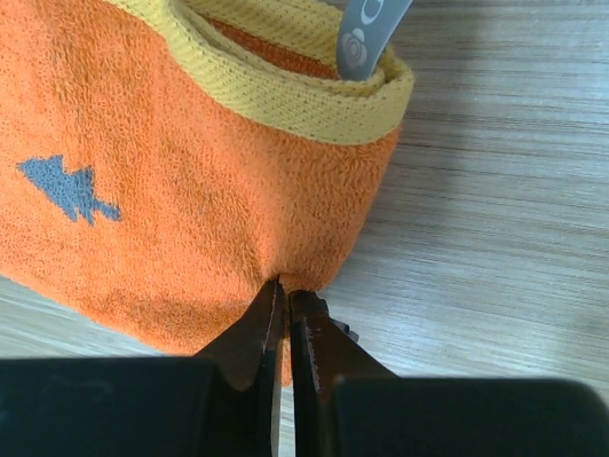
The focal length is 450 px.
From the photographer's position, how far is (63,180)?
0.139m

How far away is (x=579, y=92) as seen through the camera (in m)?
0.094

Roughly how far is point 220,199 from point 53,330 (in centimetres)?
16.5

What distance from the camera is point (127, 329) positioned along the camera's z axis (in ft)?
0.554

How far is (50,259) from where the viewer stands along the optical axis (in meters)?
0.161

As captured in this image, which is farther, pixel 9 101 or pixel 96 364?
pixel 9 101

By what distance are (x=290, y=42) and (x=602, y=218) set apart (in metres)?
0.085

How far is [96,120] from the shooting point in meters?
0.123

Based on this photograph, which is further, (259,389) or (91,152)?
(91,152)

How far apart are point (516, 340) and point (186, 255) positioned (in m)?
0.105

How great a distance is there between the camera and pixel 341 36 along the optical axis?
9.8 cm

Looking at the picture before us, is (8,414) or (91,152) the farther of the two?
(91,152)

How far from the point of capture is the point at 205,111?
11.0cm

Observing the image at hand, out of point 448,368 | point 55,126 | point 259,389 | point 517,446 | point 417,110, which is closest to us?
point 517,446

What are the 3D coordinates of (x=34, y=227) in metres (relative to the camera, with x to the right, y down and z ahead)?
(-0.096, 0.000, 0.157)

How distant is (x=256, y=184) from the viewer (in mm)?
116

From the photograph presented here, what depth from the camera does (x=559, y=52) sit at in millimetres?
91

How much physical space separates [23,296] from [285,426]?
0.146 meters

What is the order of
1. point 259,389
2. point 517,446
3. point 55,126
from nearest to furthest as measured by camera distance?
point 517,446 < point 259,389 < point 55,126

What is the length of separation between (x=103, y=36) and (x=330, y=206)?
0.230ft

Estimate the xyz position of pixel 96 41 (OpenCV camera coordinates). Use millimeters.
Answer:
(-52, -46, 111)

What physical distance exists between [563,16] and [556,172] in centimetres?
3.4

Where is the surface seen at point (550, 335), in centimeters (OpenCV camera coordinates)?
(7.2, 3.1, 13.1)
